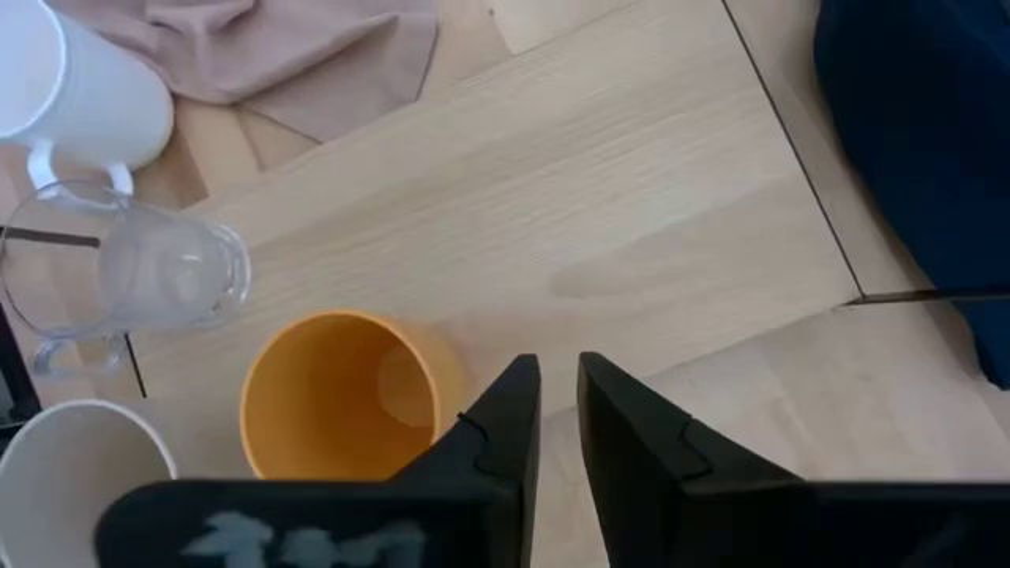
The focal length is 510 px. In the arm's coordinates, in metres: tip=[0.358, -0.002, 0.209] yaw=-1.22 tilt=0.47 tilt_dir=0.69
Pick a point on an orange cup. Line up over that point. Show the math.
Orange cup: pixel (341, 393)
Going straight down, the gripper lands at: (580, 346)
Error right in the picture ≈ -0.117 m
Error up in the picture ≈ -0.023 m
Picture right, in the arm's axes = (cos(yaw), sin(yaw)) = (cos(-1.22), sin(-1.22)) = (0.344, -0.939)
Picture up, in the arm's axes = (-sin(yaw), cos(yaw)) = (0.939, 0.344)
Move = error right × picture right + error up × picture up = -0.117 × (0.344, -0.939) + (-0.023) × (0.939, 0.344) = (-0.062, 0.102) m
New position = tip + move = (0.358, -0.002) + (-0.062, 0.102) = (0.296, 0.100) m
Length of the move = √((-0.062)² + 0.102²) = 0.119 m
Already lined up (within 0.02 m)? 0.119 ≥ 0.02, so no
